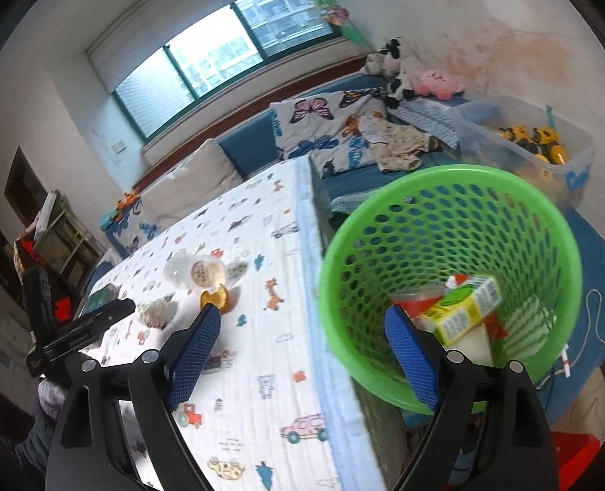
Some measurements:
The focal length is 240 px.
Compute the depth of the spot at pixel [229, 116] in camera coordinates. Answer in cm. -> Close to 138.0 centimeters.
camera to the spot at pixel [278, 297] distance pls
Answer in cm. -> 29.4 centimeters or so.
For this image, determine the depth of the spot at pixel [473, 145]. Answer in cm. -> Roughly 53.3 centimeters.
Tell me the distance from the viewpoint to the spot at pixel [324, 49]. Answer in cm. -> Roughly 143.9 centimeters from the viewpoint.
